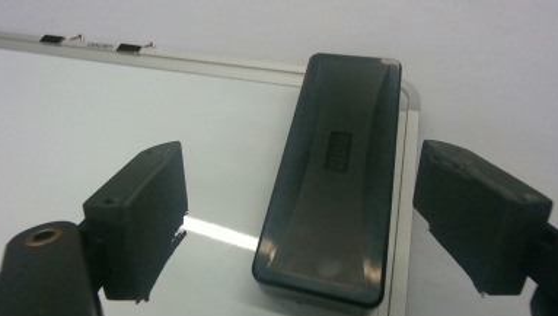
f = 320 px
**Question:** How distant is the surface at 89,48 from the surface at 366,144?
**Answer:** 22 cm

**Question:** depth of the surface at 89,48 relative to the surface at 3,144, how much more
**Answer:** 4 cm

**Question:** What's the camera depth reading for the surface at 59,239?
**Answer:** 6 cm

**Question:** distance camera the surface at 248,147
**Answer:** 19 cm

